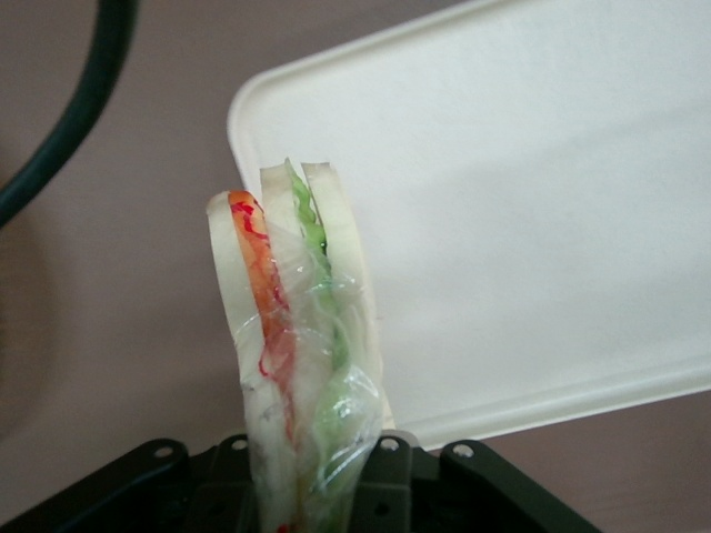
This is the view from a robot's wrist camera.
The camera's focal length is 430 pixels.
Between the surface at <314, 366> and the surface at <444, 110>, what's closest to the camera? the surface at <314, 366>
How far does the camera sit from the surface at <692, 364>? approximately 28.5 cm
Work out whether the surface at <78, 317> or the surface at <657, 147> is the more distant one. the surface at <78, 317>
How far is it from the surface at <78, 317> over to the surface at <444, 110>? approximately 29.2 cm
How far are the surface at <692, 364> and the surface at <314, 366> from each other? approximately 29.3 cm
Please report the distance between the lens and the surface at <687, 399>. approximately 29.1 cm
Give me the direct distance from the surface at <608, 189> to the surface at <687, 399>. approximately 15.6 cm
